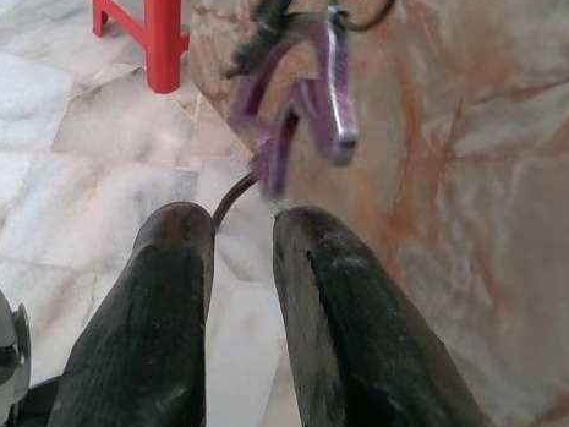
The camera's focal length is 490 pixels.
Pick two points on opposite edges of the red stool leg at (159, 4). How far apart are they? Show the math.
True size ≈ 7.6 cm
Endpoints: (144, 5), (179, 4)
Size in pixels = √((179 - 144)² + (5 - 4)²) = 35 px
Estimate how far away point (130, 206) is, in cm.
100.0
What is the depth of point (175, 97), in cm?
119.7
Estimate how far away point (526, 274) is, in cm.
44.9
